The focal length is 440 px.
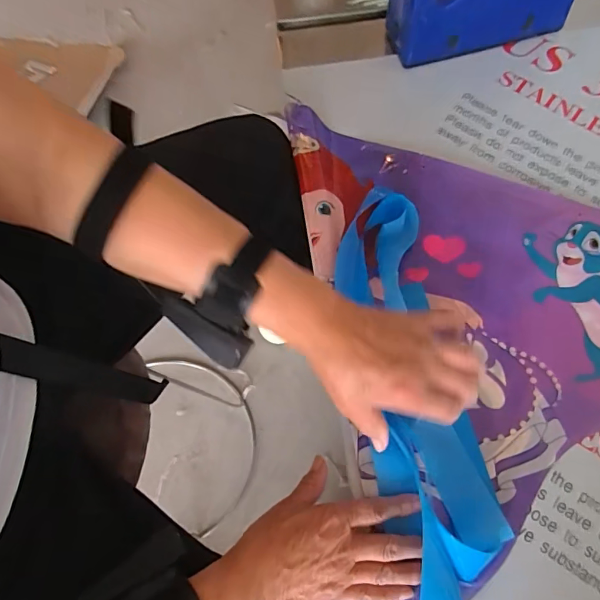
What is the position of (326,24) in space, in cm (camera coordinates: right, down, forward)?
(3.8, -33.0, 55.9)

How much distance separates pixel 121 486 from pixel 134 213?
246mm

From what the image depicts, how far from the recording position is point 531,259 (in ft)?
1.37

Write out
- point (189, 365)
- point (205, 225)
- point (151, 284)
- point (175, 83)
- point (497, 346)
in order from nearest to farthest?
point (205, 225)
point (151, 284)
point (497, 346)
point (189, 365)
point (175, 83)

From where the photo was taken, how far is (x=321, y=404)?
830 millimetres

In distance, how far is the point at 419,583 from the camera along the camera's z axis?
0.33m

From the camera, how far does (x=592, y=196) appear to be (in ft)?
1.43

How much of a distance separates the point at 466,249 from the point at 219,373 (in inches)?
23.22

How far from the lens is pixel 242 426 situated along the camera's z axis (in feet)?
2.77

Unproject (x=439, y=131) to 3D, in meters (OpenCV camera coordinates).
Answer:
(0.158, -0.187, 0.487)

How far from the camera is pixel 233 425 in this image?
84.8 centimetres

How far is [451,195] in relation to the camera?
1.477ft

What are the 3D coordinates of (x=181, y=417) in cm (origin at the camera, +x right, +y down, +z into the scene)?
(-22.0, 22.9, 86.2)

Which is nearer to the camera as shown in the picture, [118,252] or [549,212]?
[118,252]

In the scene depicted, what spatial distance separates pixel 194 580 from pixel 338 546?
0.10 meters

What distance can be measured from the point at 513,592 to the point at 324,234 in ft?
1.20

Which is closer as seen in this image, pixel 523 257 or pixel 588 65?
pixel 523 257

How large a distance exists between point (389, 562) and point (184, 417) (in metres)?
0.60

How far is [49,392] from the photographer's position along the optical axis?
35.8 centimetres

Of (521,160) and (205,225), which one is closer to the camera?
(205,225)

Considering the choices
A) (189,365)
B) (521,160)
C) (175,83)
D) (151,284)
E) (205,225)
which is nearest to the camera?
(205,225)

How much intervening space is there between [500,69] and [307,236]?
1.019 feet

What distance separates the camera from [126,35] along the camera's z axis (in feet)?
4.00
